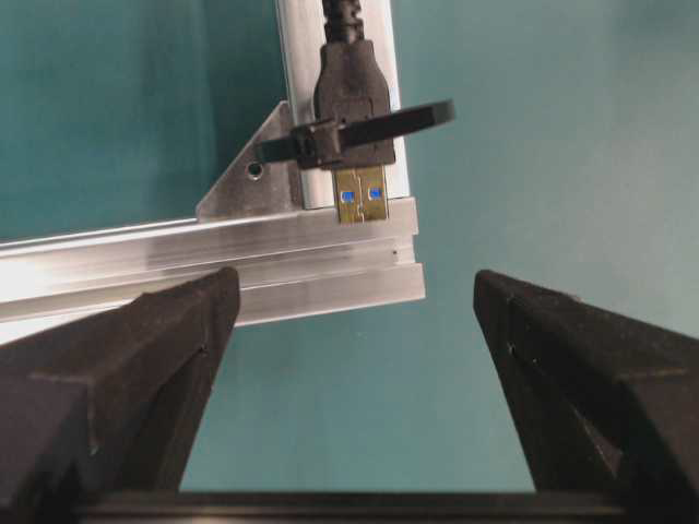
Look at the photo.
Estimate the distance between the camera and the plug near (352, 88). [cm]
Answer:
13.9 centimeters
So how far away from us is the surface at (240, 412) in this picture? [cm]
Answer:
22.6 centimeters
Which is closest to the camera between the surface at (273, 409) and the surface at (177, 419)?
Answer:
The surface at (177, 419)
